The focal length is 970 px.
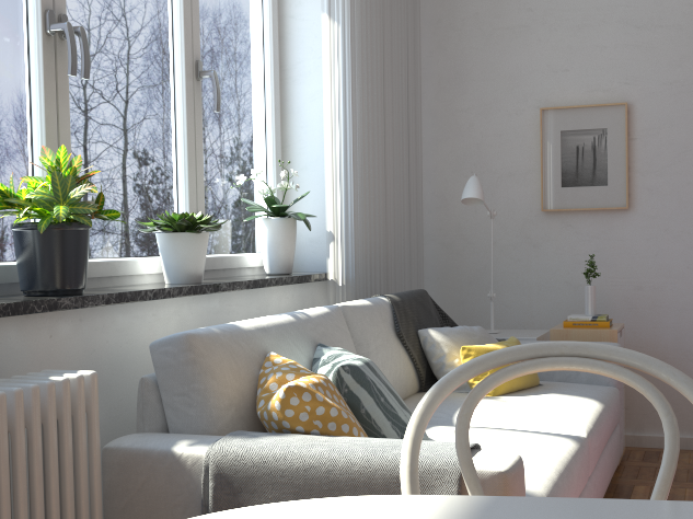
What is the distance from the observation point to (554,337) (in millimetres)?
4392

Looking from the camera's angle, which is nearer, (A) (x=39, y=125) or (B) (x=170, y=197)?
(A) (x=39, y=125)

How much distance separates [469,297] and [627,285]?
32.3 inches

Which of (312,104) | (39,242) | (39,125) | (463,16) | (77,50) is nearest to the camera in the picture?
(39,242)

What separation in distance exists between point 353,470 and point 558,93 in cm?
336

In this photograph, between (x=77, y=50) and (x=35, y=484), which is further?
(x=77, y=50)

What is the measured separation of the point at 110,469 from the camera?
88.8 inches

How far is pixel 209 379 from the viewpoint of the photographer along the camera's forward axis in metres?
2.39

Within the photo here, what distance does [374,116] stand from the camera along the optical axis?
4.38 m

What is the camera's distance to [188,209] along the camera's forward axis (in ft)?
11.2

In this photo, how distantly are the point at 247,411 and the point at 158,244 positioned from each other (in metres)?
0.83

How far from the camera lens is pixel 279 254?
12.4 feet

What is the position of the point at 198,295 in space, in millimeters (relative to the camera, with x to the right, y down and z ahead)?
(-450, 109, 2976)

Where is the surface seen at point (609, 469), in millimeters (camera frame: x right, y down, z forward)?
(972, 776, 3542)

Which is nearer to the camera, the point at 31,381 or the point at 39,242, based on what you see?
the point at 31,381

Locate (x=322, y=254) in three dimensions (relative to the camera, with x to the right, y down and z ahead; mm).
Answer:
(-101, -20, 4112)

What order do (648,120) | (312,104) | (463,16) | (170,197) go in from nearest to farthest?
1. (170,197)
2. (312,104)
3. (648,120)
4. (463,16)

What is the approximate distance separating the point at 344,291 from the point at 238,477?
6.27 ft

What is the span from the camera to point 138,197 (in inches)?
126

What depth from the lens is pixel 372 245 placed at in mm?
4322

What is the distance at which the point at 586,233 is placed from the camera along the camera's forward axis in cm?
490

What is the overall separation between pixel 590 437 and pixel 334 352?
919mm

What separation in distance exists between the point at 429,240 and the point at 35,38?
2.85 m
